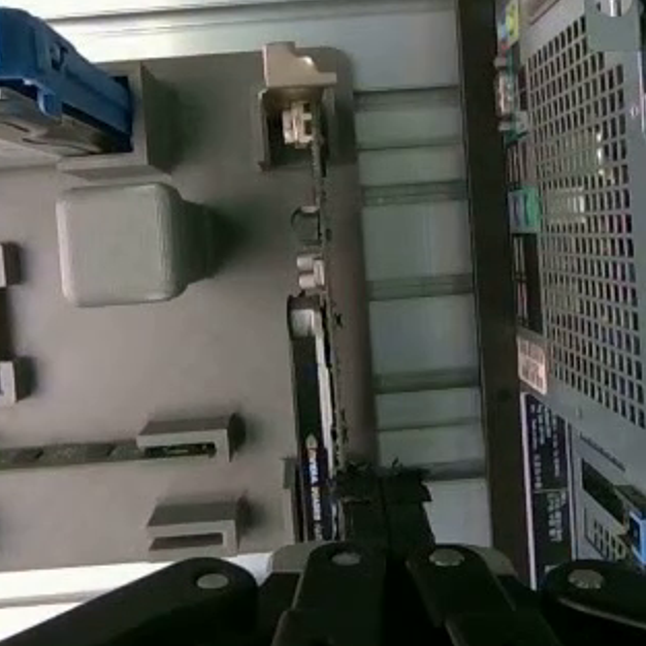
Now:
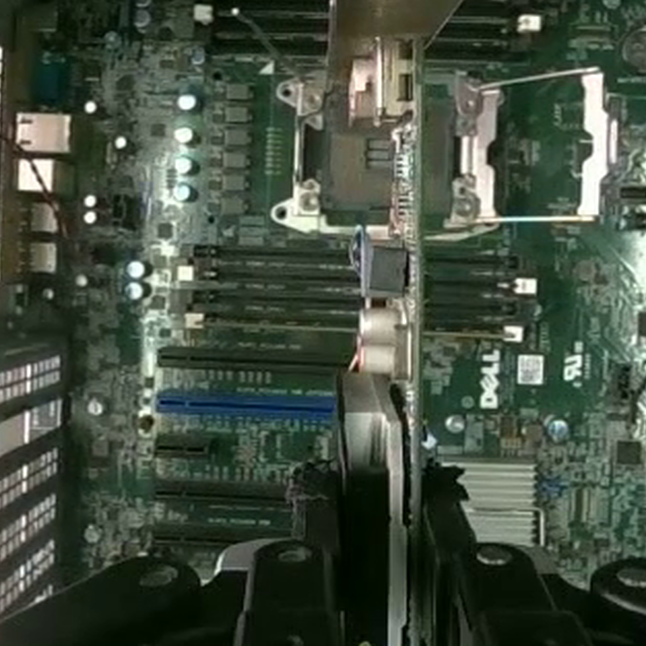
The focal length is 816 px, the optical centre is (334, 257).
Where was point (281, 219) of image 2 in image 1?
out of view
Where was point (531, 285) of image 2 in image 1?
out of view
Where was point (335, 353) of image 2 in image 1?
out of view
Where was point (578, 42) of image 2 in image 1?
out of view
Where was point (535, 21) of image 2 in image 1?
out of view
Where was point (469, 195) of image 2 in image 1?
out of view
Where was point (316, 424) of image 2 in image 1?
out of view
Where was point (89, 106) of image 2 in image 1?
hidden
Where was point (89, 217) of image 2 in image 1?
hidden
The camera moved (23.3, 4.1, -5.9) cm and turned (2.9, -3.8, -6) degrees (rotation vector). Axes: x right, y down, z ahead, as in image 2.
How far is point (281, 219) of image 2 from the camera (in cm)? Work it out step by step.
Match in image 1: out of view, so can't triangulate
Estimated depth ≈ 37.1 cm
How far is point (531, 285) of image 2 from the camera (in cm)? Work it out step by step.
Match in image 1: out of view, so can't triangulate
Estimated depth ≈ 34.9 cm
